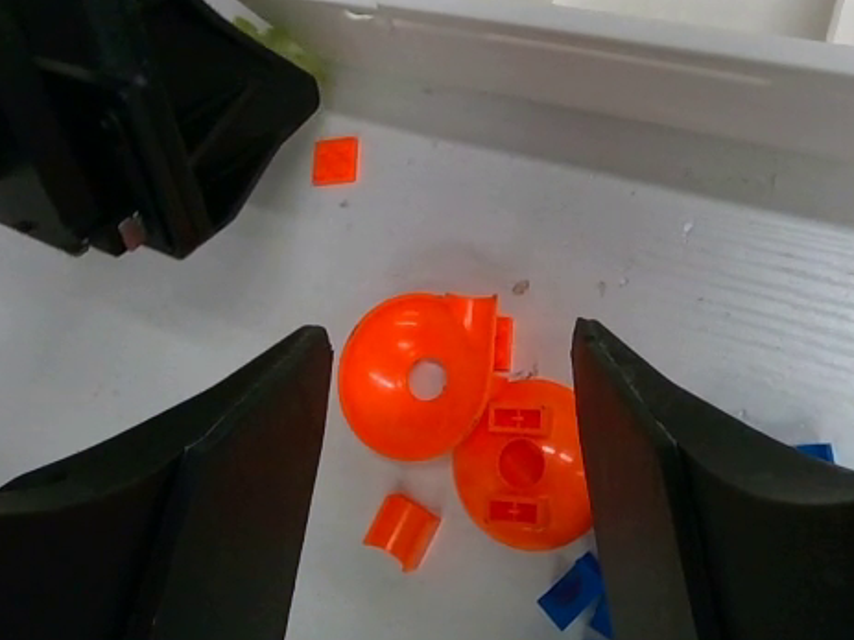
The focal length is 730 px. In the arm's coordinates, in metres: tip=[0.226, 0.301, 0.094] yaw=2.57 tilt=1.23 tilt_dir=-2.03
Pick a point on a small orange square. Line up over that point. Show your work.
Small orange square: at (334, 157)
Where the gripper would land: (529, 383)
Offset right in the image ~ -0.067 m
Offset up in the image ~ 0.083 m
Image right, in the arm's axes = (cos(yaw), sin(yaw)) = (cos(2.57), sin(2.57)) = (-0.841, 0.541)
Image up, in the arm's axes = (-sin(yaw), cos(yaw)) = (-0.541, -0.841)
Move = offset right * image right + offset up * image up = -0.067 * (-0.841, 0.541) + 0.083 * (-0.541, -0.841) = (0.011, -0.106) m
New position = tip + move = (0.226, 0.301) + (0.011, -0.106) = (0.237, 0.195) m
Distance to move = sqrt(0.011**2 + (-0.106)**2) = 0.107 m
Lined up before the move (within 0.02 m)? 0.107 >= 0.02, so no
